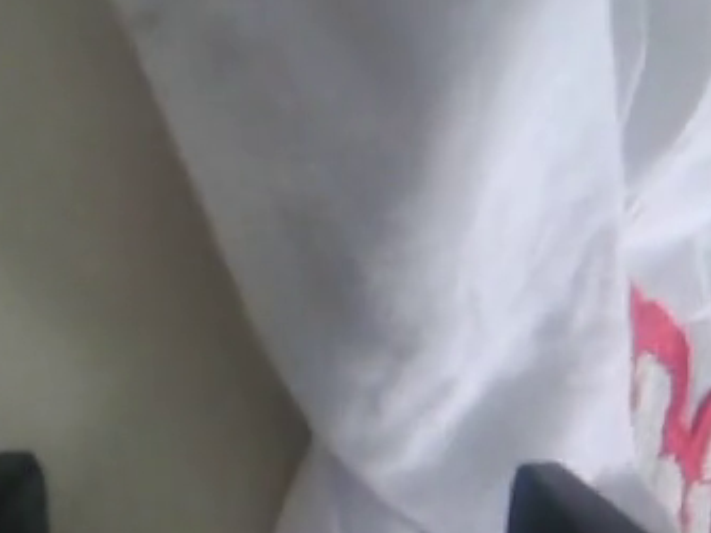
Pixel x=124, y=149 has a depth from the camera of 5.0 inches.
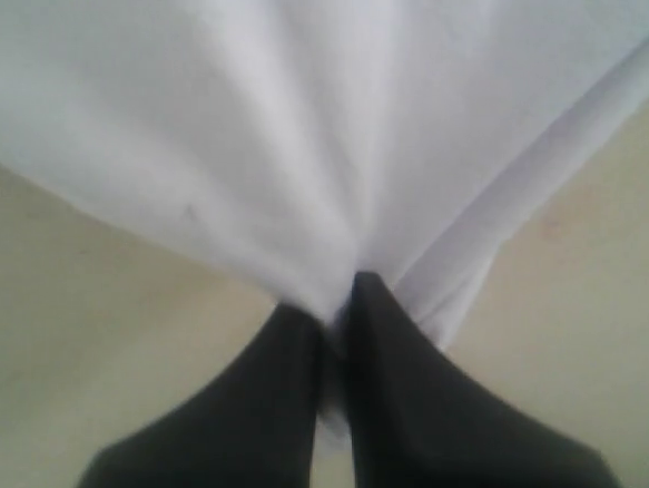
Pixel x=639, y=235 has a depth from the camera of 7.9 inches.
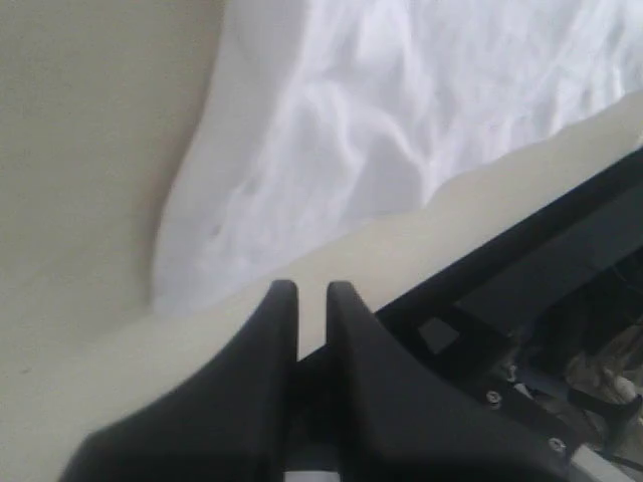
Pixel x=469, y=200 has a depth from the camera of 10.3 inches.
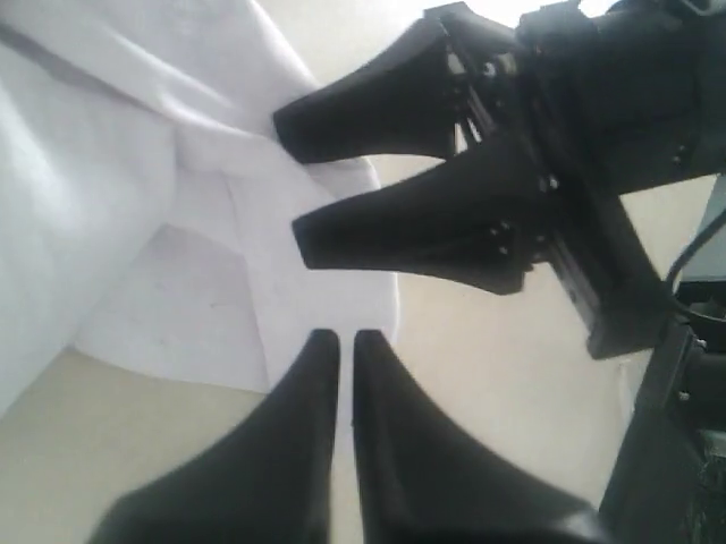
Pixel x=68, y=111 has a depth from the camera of 8.0 inches.
